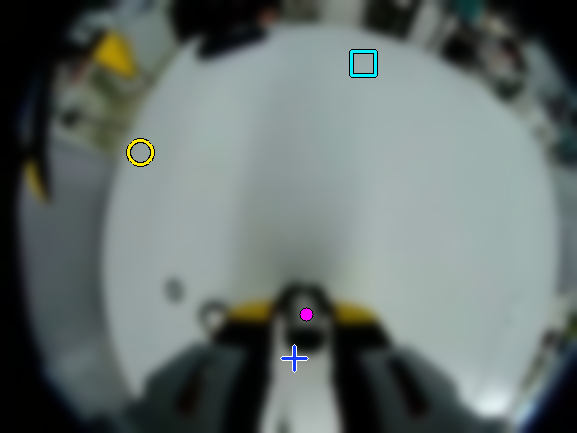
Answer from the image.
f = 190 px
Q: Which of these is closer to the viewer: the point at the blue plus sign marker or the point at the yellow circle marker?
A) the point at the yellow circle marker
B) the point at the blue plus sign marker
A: B
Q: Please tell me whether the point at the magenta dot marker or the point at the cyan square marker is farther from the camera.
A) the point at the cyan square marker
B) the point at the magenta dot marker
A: A
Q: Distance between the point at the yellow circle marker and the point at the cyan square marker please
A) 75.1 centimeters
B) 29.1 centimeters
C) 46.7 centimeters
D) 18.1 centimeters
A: B
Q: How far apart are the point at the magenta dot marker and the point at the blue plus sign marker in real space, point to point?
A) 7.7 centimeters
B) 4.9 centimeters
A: A
